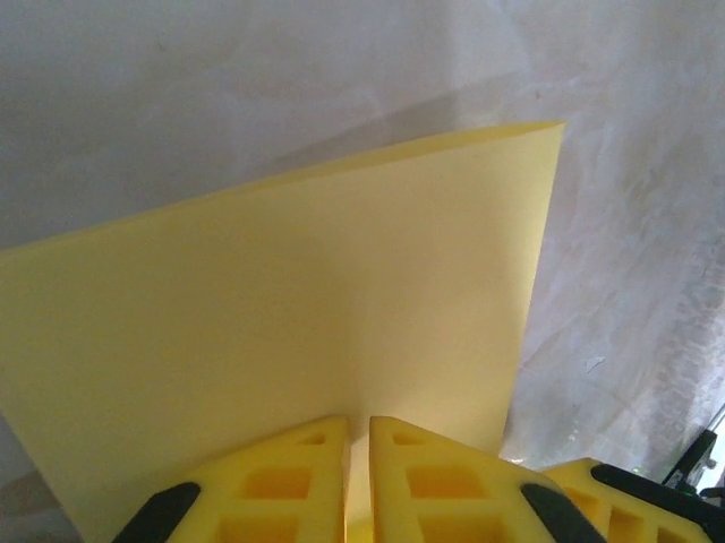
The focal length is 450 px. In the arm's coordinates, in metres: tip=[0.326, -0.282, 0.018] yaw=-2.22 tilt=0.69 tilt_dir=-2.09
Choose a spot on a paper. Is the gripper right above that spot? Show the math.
Paper: pixel (356, 287)
Where the gripper would land: (352, 432)
Error right in the picture ~ -0.001 m
Error up in the picture ~ 0.034 m
Picture right, in the arm's axes = (cos(yaw), sin(yaw)) = (cos(-2.22), sin(-2.22)) = (-0.605, -0.797)
Picture up, in the arm's axes = (-sin(yaw), cos(yaw)) = (0.797, -0.605)
Move = error right * picture right + error up * picture up = -0.001 * (-0.605, -0.797) + 0.034 * (0.797, -0.605) = (0.028, -0.020) m
New position = tip + move = (0.326, -0.282) + (0.028, -0.020) = (0.354, -0.302) m
Distance to move = sqrt(0.028**2 + (-0.020)**2) = 0.034 m
Lined up (within 0.02 m)? 0.034 >= 0.02, so no
